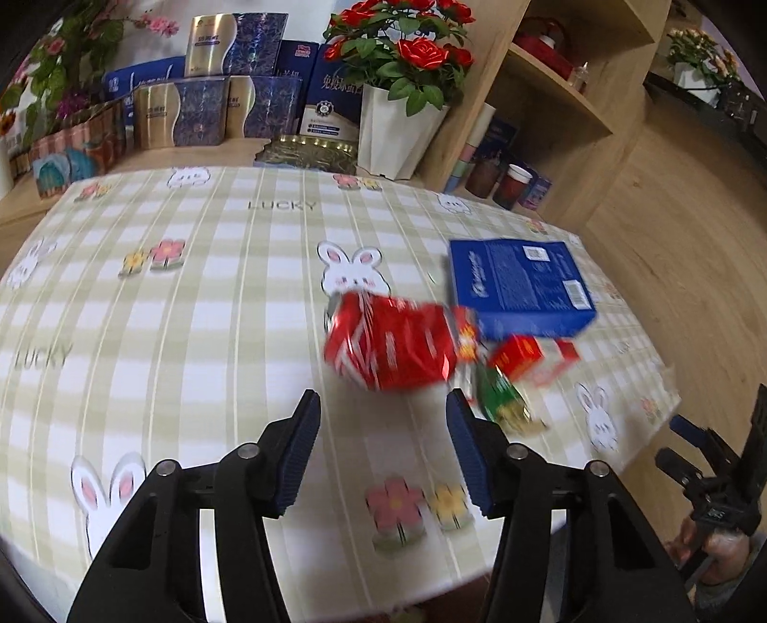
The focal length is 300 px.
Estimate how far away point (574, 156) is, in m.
0.613
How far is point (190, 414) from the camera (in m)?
0.165
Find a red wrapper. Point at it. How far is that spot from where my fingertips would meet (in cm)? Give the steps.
Where the fingertips would meet: at (380, 395), depth ≈ 13.1 cm
Red wrapper: at (384, 342), depth ≈ 21.3 cm
Forward = object depth - fingertip depth = 21.3 - 13.1 = 8.2 cm
Right of the fingertips ≈ 0.3 cm
Down from the fingertips ≈ -1.7 cm
Distance = sqrt(forward^2 + right^2 + down^2) = sqrt(8.2^2 + 0.3^2 + (-1.7)^2) = 8.4 cm
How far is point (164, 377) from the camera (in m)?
0.172
